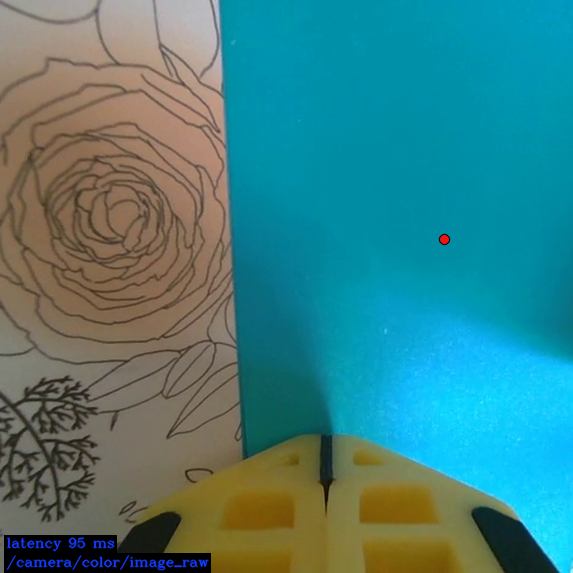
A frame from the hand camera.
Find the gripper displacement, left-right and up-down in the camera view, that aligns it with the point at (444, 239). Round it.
2 cm to the right; 4 cm up
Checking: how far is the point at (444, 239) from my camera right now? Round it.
10 cm
